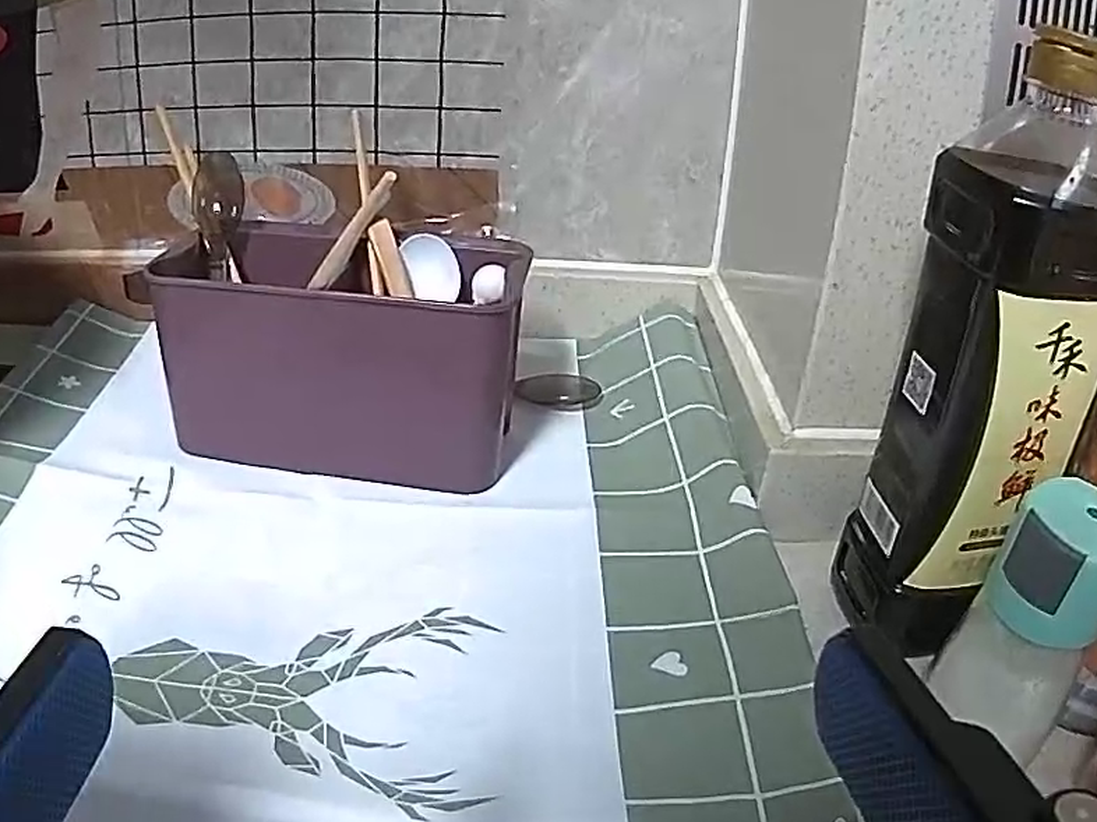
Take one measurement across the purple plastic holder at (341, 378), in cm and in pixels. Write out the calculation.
Real size: about 18.3 cm
Edge pixels: (157, 325), (514, 370)
Size in the image = sqrt((514 - 157)^2 + (370 - 325)^2) = 360 px
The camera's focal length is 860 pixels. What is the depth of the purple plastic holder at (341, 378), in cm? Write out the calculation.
Distance from the camera = focal length * real size / size in the image = 860 * 18.3 / 360 = 43.7 cm
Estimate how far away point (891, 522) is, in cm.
32.5
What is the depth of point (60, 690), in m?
0.09
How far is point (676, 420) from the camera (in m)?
0.47
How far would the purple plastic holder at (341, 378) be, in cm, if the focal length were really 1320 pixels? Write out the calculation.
Distance from the camera = focal length * real size / size in the image = 1320 * 18.3 / 360 = 67.1 cm
